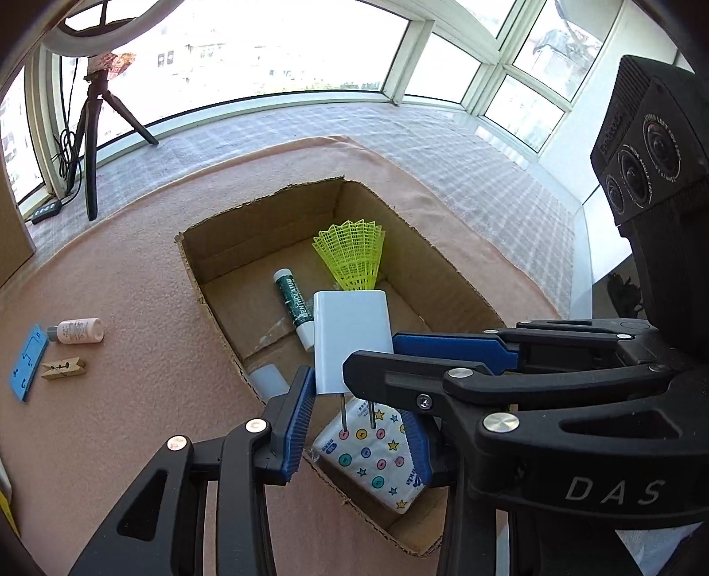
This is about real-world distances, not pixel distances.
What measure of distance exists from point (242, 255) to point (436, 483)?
0.723ft

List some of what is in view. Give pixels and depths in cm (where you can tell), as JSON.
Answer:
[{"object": "wooden clothespin", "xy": [64, 368]}, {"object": "blue plastic holder", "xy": [29, 361]}, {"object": "small white roll", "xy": [268, 381], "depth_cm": 17.3}, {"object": "small white bottle", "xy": [80, 330]}, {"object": "star-printed tissue pack", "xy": [377, 457], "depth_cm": 14.7}, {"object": "open cardboard box", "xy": [195, 270]}]

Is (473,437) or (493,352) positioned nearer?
(473,437)

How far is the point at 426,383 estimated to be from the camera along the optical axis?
0.08m

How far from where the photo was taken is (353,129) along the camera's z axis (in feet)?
1.59

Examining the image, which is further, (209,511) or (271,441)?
(209,511)

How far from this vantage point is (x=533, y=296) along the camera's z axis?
0.34 metres

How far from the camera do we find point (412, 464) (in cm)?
14.9

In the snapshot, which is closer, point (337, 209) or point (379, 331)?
point (379, 331)

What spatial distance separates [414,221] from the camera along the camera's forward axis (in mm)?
341

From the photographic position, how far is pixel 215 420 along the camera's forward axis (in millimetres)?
162

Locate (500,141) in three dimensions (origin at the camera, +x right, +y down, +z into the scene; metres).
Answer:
(0.627, -0.703, 0.919)

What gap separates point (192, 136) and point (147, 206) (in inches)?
8.21

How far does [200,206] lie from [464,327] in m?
0.30

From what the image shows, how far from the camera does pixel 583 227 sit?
0.70m

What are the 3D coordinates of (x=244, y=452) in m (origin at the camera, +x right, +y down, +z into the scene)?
(-0.032, 0.043, 0.065)

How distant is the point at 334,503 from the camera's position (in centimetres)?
15.3

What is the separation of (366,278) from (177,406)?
0.590 ft
